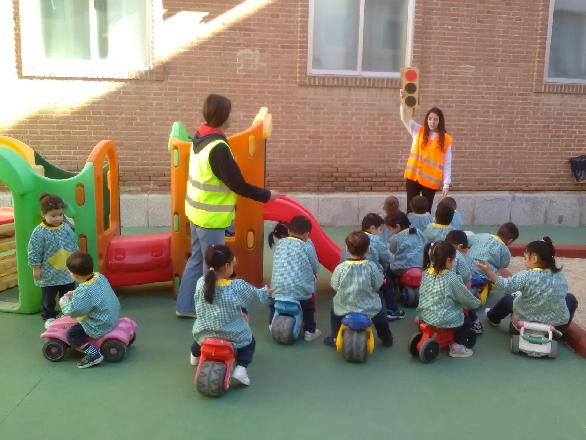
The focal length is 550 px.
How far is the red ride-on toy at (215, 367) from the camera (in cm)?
372.1
